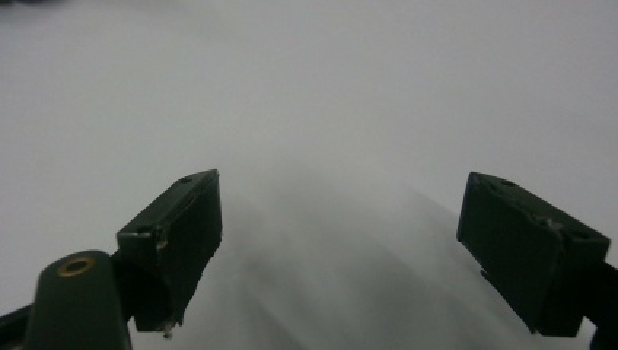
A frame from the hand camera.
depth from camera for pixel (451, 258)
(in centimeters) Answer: 13.2 cm
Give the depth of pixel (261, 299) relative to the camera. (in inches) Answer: 4.7 in
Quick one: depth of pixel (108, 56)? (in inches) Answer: 7.7 in
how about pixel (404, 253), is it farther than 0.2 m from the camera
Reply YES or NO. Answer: NO
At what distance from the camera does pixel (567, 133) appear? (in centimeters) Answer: 18.2 cm
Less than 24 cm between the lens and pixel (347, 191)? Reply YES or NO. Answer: YES
